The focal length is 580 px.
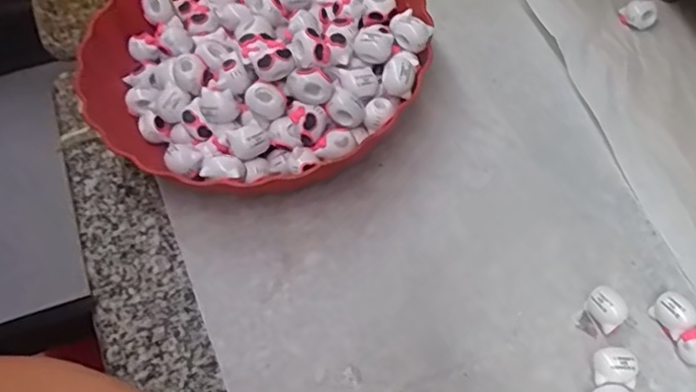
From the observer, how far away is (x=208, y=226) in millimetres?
417

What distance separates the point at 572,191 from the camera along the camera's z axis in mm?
390

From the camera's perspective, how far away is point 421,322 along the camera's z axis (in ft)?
1.172

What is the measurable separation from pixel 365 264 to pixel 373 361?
6.5 cm

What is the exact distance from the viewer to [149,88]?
460 millimetres

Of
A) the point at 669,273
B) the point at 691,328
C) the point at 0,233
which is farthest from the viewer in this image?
the point at 0,233

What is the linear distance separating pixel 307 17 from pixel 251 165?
0.115 m

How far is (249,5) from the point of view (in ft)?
1.439

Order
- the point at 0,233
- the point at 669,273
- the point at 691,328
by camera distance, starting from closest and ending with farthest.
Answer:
1. the point at 691,328
2. the point at 669,273
3. the point at 0,233

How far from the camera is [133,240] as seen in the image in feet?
1.383

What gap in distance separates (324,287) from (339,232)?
1.61 inches

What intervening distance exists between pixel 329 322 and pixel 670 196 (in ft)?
0.792

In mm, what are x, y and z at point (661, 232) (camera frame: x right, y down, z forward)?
(209, 24, 363)

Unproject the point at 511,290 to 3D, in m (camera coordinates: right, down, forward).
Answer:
(0.105, 0.060, 0.360)

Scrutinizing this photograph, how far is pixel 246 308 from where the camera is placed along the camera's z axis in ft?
1.241

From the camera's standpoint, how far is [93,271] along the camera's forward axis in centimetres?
41.4

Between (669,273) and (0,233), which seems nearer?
(669,273)

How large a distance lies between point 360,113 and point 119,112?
7.30 inches

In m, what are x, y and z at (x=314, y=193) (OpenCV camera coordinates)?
(-0.022, -0.001, 0.418)

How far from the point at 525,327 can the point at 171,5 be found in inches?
14.68

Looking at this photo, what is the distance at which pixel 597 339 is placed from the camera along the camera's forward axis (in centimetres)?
33.4

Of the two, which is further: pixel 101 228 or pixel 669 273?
pixel 101 228

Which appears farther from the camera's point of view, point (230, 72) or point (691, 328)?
point (230, 72)
